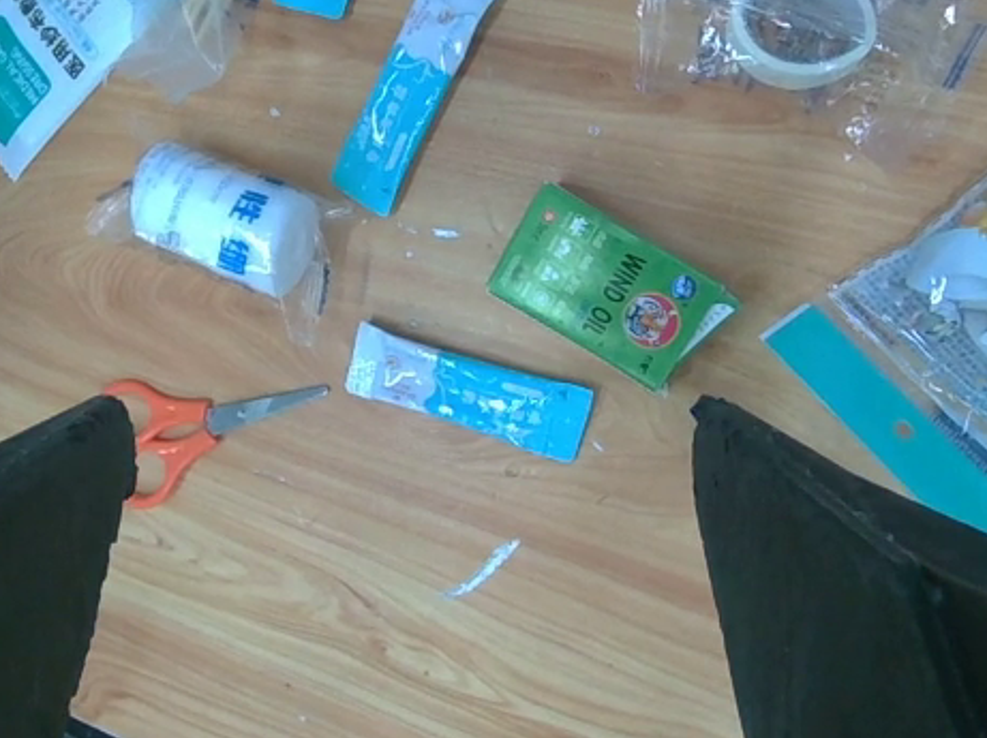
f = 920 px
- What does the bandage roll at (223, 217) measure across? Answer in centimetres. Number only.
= 3.1
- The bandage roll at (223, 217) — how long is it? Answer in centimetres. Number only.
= 6.1
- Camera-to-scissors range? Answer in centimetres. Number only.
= 31.3
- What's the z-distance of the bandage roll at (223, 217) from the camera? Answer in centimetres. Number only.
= 27.3
